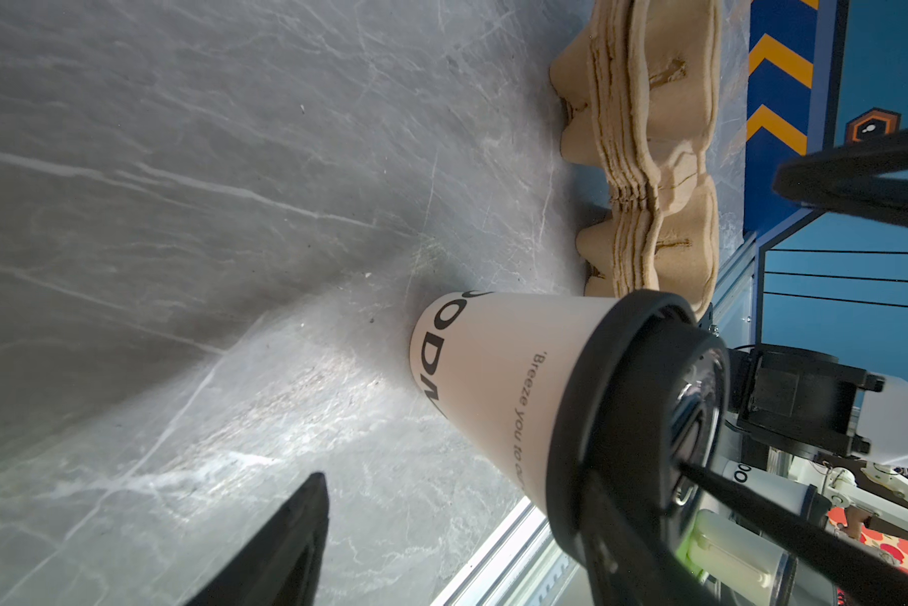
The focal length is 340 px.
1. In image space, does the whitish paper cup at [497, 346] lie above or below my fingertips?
above
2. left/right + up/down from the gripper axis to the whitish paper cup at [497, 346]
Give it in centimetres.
1.6 cm right, 1.5 cm up
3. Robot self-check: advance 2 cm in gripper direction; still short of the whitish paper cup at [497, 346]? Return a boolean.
true
